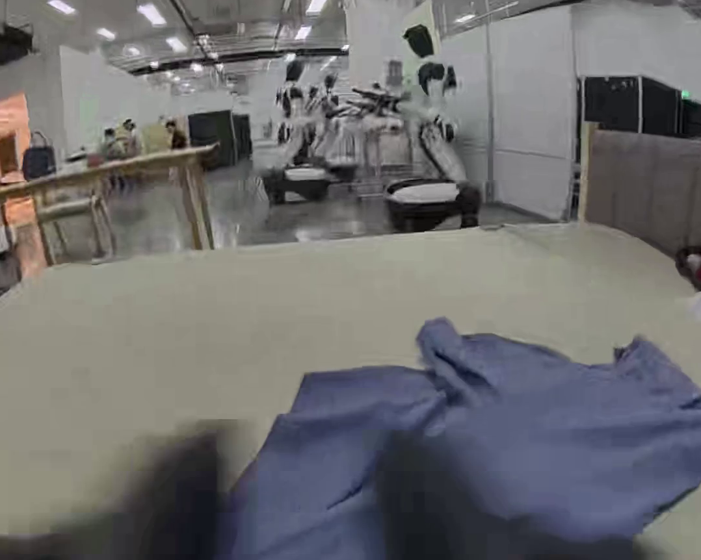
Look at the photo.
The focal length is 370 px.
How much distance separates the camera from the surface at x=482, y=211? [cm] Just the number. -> 326.5
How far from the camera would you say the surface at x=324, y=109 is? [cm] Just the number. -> 365.5
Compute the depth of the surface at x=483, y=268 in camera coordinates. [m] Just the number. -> 0.861
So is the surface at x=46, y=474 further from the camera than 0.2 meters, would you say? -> yep
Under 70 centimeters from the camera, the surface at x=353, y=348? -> yep
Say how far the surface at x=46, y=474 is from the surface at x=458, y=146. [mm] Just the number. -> 4081
